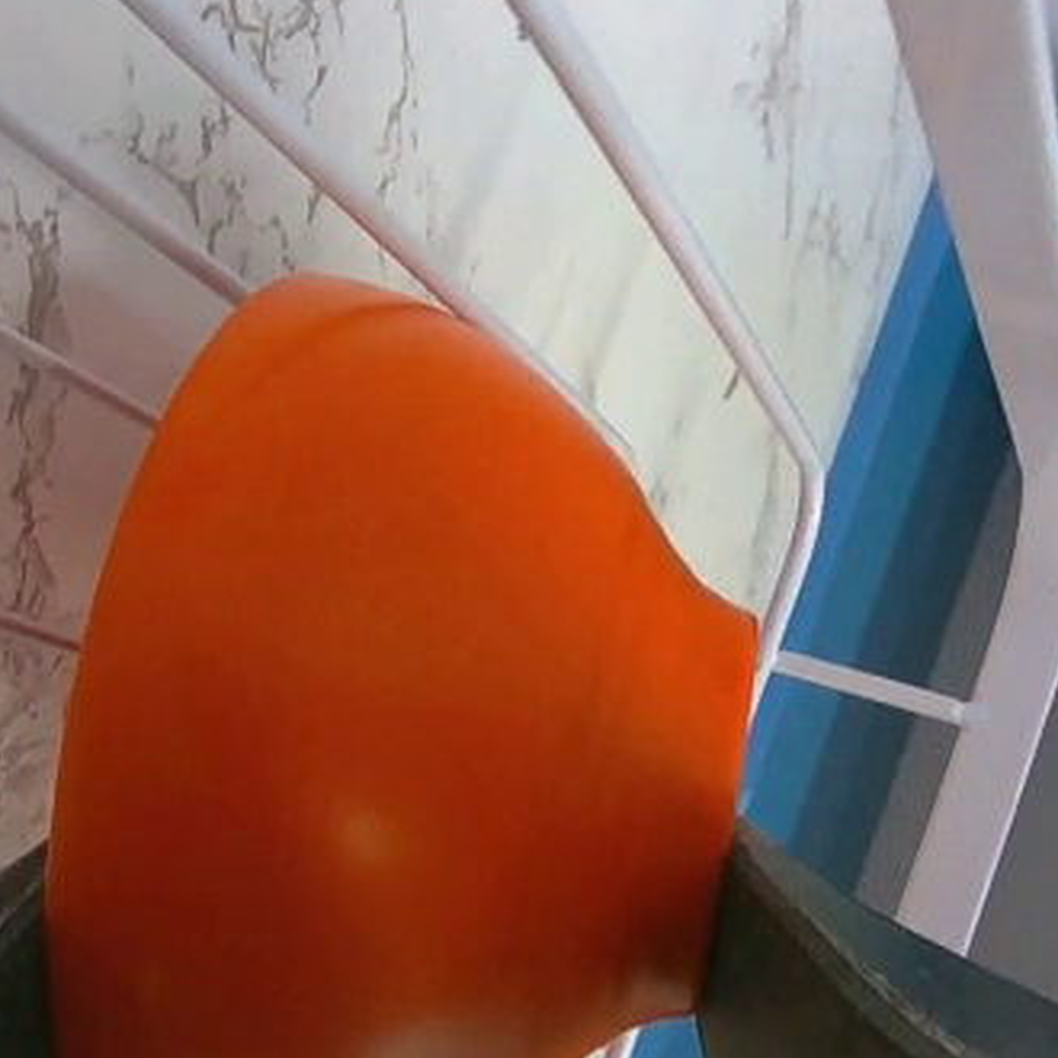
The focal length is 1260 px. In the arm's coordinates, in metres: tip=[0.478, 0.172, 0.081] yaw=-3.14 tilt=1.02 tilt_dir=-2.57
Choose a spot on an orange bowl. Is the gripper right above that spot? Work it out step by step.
Orange bowl: pixel (408, 729)
Going straight down, the gripper lands at: (53, 698)
Offset right in the image ~ -0.026 m, after correcting for the viewing angle (in raw pixels, the point is right of the landing spot)
Offset up in the image ~ 0.029 m, after correcting for the viewing angle (in raw pixels, the point is below the landing spot)
Image right, in the arm's axes = (cos(yaw), sin(yaw)) = (cos(-3.14), sin(-3.14)) = (-1.000, -0.002)
Image up, in the arm's axes = (-sin(yaw), cos(yaw)) = (0.002, -1.000)
Move = offset right * image right + offset up * image up = -0.026 * (-1.000, -0.002) + 0.029 * (0.002, -1.000) = (0.026, -0.029) m
New position = tip + move = (0.478, 0.172) + (0.026, -0.029) = (0.504, 0.143) m
Distance to move = sqrt(0.026**2 + (-0.029)**2) = 0.039 m
Lined up (within 0.02 m)? 0.039 >= 0.02, so no
